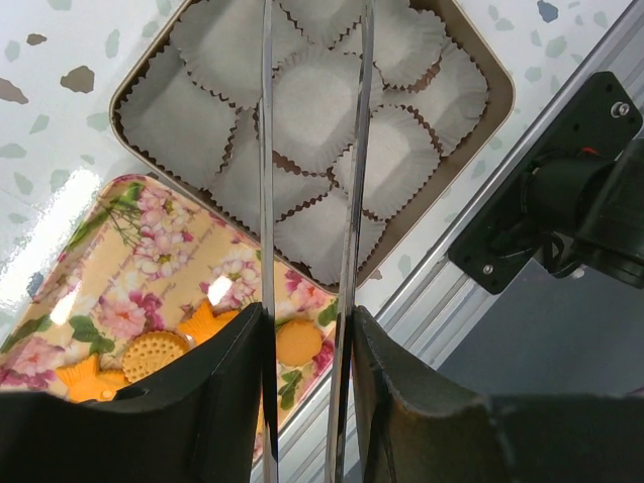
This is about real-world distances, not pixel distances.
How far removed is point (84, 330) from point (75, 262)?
2.15 inches

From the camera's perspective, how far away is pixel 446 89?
28.0 cm

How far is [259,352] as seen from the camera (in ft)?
0.354

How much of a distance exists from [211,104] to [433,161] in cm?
15.8

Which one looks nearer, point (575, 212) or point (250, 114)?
point (250, 114)

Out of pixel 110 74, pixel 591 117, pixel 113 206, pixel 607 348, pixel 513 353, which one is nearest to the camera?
pixel 110 74

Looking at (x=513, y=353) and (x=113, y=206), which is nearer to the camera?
(x=113, y=206)

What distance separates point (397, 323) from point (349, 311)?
23.9 centimetres

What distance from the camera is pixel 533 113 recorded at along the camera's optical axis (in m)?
0.322

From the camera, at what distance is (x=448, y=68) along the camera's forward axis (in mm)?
272

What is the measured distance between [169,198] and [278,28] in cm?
13.2

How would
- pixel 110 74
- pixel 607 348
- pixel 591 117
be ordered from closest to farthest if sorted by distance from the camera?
pixel 110 74
pixel 591 117
pixel 607 348

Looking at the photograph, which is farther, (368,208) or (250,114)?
(368,208)

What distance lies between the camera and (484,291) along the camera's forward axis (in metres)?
0.364

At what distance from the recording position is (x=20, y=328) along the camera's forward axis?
0.874 feet

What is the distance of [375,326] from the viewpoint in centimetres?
11.5

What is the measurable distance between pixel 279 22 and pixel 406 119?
104mm

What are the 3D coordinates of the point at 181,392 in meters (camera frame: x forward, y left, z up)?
(0.068, 0.024, -0.026)

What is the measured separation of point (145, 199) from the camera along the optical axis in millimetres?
270

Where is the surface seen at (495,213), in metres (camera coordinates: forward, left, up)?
(0.331, -0.148, 0.024)

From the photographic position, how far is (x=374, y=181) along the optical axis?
298 millimetres

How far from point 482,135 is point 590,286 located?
24.0 centimetres

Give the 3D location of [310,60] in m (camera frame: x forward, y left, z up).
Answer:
(0.257, 0.007, 0.118)
